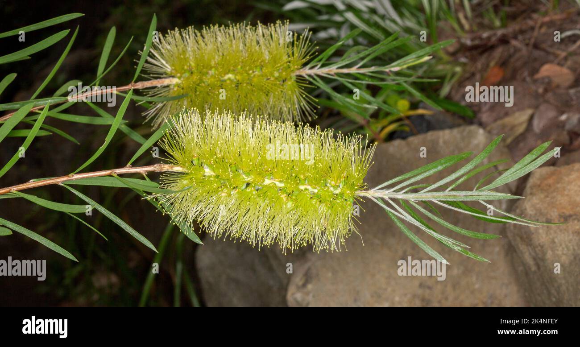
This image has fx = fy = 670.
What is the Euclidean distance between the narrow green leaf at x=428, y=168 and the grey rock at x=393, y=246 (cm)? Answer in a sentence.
The distance separating the narrow green leaf at x=428, y=168 and the grey rock at x=393, y=246 is roughly 13.6 centimetres.
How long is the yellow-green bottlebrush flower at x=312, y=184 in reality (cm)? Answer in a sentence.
Judging from the image, the yellow-green bottlebrush flower at x=312, y=184 is about 16.3 centimetres long.
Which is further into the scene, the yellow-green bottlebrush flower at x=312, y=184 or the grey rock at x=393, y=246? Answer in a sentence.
Of the yellow-green bottlebrush flower at x=312, y=184 and the grey rock at x=393, y=246, the one sitting further away is the grey rock.
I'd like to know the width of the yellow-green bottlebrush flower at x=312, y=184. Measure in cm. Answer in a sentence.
The span of the yellow-green bottlebrush flower at x=312, y=184 from edge to edge is 4.8 centimetres.
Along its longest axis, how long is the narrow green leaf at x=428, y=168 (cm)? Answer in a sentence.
The real-world length of the narrow green leaf at x=428, y=168 comes to approximately 4.4 centimetres.
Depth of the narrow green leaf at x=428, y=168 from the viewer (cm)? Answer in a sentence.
In camera coordinates, the narrow green leaf at x=428, y=168 has a depth of 27.9 centimetres.
